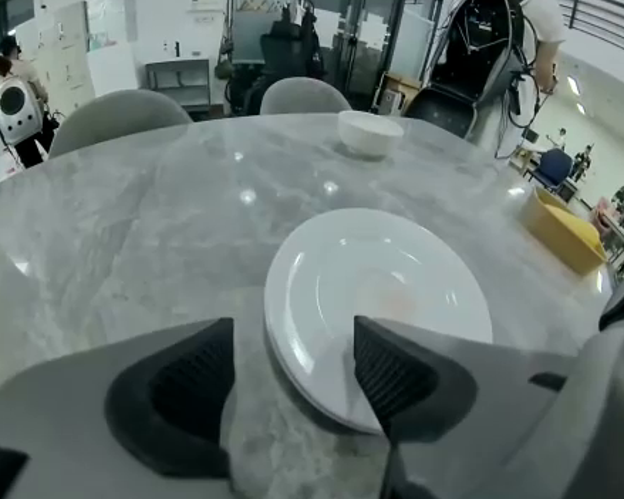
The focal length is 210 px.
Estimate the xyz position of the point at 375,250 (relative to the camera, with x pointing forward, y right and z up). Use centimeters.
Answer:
(17.1, 5.1, -0.2)

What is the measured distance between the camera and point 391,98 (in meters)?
2.590

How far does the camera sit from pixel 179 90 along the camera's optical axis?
1.812m

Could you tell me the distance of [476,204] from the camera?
27.3cm

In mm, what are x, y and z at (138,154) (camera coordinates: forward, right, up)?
(219, -237, 124)

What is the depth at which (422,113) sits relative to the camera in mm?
764

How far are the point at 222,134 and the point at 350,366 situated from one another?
13.32 inches

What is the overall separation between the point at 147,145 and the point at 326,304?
12.81 inches

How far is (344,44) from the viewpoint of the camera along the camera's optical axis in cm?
229.7

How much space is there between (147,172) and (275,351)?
240mm

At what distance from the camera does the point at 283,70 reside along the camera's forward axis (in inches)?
64.33

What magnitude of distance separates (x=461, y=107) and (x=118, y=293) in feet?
3.481

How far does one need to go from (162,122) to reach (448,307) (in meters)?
0.469

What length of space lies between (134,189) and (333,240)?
0.211 m

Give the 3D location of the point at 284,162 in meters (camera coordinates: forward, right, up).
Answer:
(0.251, -0.033, 0.108)

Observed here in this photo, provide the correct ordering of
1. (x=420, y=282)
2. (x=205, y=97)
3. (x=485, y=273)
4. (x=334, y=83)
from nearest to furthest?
(x=420, y=282) → (x=485, y=273) → (x=205, y=97) → (x=334, y=83)

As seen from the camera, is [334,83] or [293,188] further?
[334,83]

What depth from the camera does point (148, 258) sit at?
0.449 ft

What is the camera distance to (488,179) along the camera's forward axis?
1.149 ft

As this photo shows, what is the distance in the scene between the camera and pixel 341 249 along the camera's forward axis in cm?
16.4

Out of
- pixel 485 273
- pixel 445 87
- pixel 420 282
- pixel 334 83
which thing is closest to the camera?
pixel 420 282

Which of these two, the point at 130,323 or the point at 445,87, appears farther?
the point at 445,87

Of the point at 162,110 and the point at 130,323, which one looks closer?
the point at 130,323
